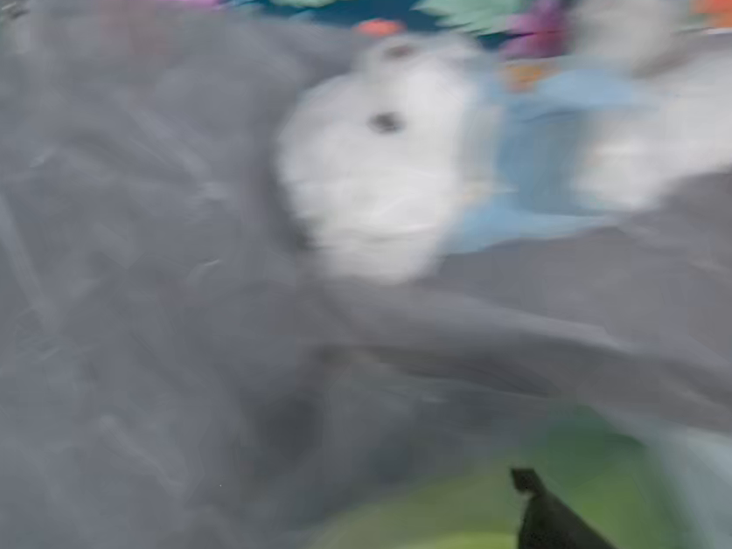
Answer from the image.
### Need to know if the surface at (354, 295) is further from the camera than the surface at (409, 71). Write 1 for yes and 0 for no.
1

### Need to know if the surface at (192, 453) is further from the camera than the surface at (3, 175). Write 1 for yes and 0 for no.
0

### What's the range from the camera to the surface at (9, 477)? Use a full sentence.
The depth at the surface at (9, 477) is 278 millimetres.

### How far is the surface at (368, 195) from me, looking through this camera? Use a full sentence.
The distance from the camera to the surface at (368, 195) is 318 millimetres.

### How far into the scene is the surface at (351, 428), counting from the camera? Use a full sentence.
The estimated depth of the surface at (351, 428) from the camera is 329 millimetres.

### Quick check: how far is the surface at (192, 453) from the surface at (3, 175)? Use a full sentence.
From the surface at (192, 453) to the surface at (3, 175) it is 225 millimetres.

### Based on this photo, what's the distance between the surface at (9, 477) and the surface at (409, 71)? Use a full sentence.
Taking depth into account, the surface at (9, 477) and the surface at (409, 71) are 286 millimetres apart.

